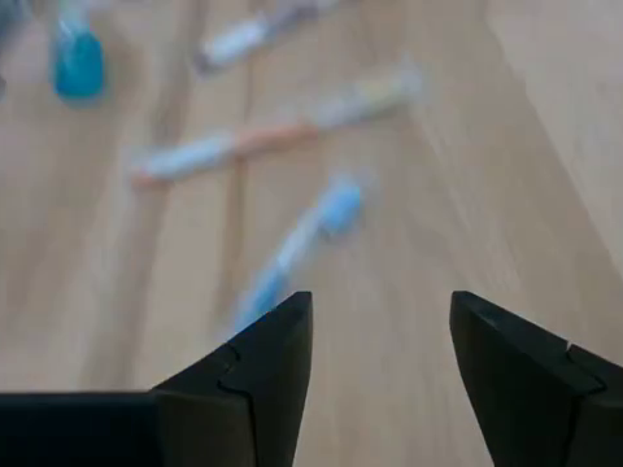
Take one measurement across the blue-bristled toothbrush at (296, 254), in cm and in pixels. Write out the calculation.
Actual size ≈ 9.8 cm
Edges: (233, 323), (359, 186)
Size in the image = √((359 − 233)² + (323 − 186)²) = 186 px
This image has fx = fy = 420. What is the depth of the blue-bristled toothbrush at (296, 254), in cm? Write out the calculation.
Depth = focal length × actual size ÷ size in the image = 420 × 9.8 ÷ 186 = 22.1 cm
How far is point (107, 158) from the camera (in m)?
0.277
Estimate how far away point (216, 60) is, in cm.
32.6
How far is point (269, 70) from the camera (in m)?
0.318
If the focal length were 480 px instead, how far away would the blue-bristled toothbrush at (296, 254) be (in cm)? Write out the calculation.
Depth = focal length × actual size ÷ size in the image = 480 × 9.8 ÷ 186 = 25.3 cm
